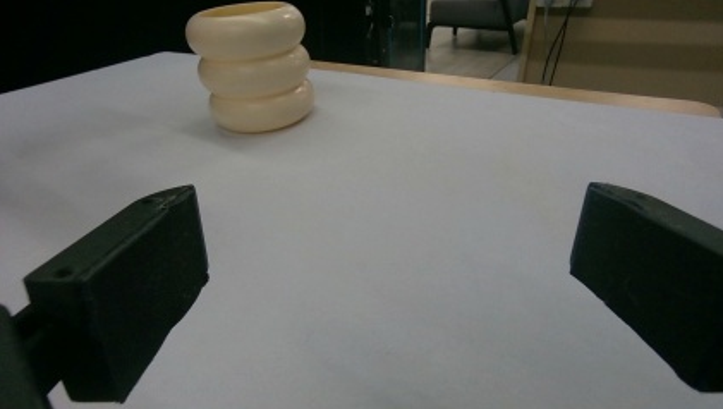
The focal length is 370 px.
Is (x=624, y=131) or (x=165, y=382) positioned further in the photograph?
(x=624, y=131)

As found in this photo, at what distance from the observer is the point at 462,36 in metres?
3.782

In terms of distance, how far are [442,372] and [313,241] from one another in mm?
104

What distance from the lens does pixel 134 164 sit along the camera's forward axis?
31.9cm

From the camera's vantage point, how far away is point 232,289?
19.2 centimetres

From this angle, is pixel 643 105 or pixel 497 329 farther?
pixel 643 105

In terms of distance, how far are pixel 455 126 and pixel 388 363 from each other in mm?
240

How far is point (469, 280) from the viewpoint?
184 millimetres

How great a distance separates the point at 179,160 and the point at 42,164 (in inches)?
5.14

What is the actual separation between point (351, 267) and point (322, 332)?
0.042m

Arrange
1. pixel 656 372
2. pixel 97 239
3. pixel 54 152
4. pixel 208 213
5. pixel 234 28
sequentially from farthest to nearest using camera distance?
pixel 54 152 > pixel 234 28 > pixel 208 213 > pixel 656 372 > pixel 97 239

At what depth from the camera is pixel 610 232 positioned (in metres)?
0.077

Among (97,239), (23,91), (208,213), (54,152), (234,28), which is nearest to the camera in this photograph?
(97,239)

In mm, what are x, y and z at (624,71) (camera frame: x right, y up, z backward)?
(889, 451, -1254)

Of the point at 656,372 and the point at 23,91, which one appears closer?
the point at 656,372

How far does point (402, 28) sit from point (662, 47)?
3.390ft

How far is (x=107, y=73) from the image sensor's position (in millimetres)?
596

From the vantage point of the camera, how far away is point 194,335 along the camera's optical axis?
0.558 ft

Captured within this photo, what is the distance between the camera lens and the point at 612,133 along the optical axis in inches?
11.95

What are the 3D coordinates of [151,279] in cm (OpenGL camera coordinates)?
(-4.0, -1.4, -7.0)

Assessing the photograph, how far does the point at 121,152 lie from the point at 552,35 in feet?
4.719

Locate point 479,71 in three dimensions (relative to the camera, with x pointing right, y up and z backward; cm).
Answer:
(89.2, 100.3, -280.4)

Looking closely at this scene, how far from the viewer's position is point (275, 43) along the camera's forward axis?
1.019ft
